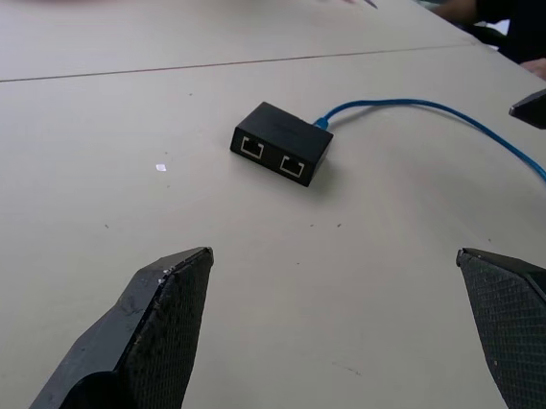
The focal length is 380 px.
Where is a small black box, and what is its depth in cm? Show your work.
Pixel: (276, 139)
Endpoints: (241, 123), (321, 161)
Span in the image = sqrt((321 - 241)^2 + (161 - 123)^2) = 89 px
Real span: about 5.5 cm
Depth = focal length * real span / span in the image = 380 * 5.5 / 89 = 23.5 cm
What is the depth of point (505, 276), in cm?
7.9
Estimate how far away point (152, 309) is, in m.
0.066
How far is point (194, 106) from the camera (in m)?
0.259
